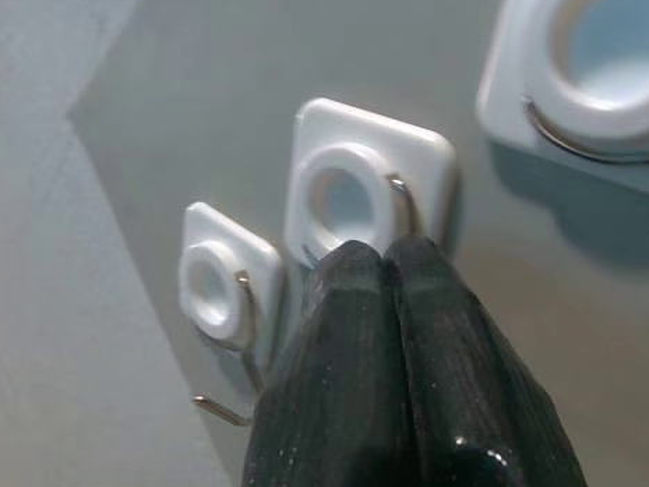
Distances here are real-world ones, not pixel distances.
- measured distance the spot at pixel [578, 27] to the spot at pixel [116, 276]: 7.2 inches.
- the spot at pixel [78, 193] to the spot at pixel [391, 321] straight line: 7.1 inches.
- lens-to-spot at pixel [391, 321] distance: 2.9 inches.
- the spot at pixel [64, 13] range from camera: 7.7 inches.
- distance the spot at pixel [10, 109] to the spot at pixel [582, 28]: 9.5 inches.
- lens-to-spot at pixel [10, 109] distance: 9.7 inches.
- farther one between the spot at pixel [116, 276] and the spot at pixel [578, 27]: The spot at pixel [116, 276].
